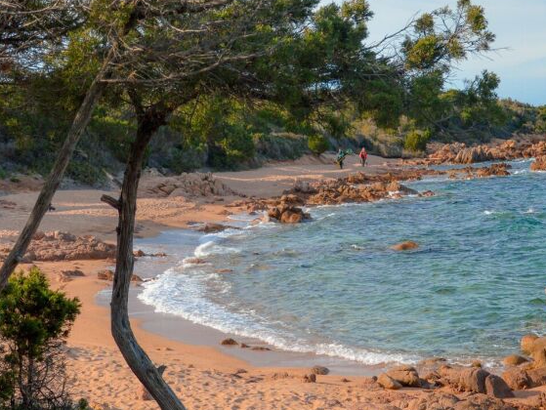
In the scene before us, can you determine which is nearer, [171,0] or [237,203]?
[171,0]

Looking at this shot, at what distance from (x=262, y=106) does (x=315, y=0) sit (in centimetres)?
92

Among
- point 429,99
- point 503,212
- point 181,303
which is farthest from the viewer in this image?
point 503,212

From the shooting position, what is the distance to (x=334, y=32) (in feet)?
21.1

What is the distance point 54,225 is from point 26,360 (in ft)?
67.2

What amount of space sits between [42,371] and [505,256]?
19.0 meters

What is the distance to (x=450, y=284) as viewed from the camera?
22535 mm

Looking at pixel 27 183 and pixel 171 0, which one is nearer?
pixel 171 0

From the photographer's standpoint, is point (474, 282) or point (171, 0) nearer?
point (171, 0)

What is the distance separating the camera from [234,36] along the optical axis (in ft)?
18.2

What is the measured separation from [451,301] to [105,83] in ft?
53.8

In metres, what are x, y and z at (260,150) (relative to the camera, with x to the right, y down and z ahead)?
(-0.91, -4.06, 64.00)

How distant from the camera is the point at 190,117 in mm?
6813

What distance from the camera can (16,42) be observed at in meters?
5.48

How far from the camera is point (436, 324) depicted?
18633mm

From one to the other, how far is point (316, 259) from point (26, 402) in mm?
17700

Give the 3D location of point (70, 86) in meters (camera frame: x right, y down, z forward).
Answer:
(-1.45, -0.86, 6.29)

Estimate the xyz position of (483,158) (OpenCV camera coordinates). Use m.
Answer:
(18.26, -3.98, 73.06)

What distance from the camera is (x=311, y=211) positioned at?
4059 cm

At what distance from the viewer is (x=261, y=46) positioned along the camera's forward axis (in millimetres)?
5861

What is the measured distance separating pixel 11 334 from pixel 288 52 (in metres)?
5.21

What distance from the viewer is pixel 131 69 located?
227 inches

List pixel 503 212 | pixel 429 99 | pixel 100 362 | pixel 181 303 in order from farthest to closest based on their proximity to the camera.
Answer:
pixel 503 212 → pixel 181 303 → pixel 100 362 → pixel 429 99
